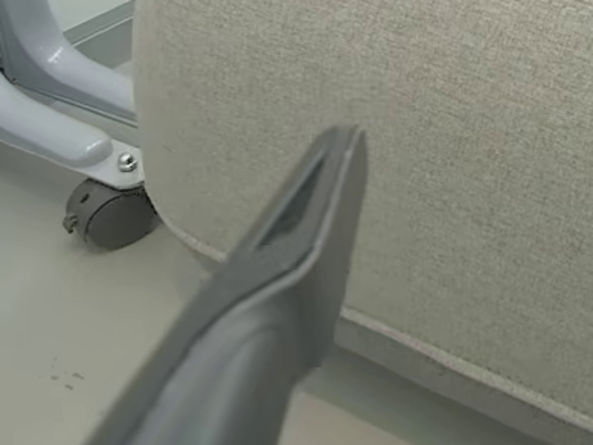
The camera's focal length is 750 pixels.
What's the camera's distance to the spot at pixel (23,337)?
23.3 in.

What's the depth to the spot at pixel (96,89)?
27.4 in.

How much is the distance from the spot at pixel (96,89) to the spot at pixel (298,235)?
25.2 in.

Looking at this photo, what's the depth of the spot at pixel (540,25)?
11.6 in.

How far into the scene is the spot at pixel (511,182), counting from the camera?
12.6 in.

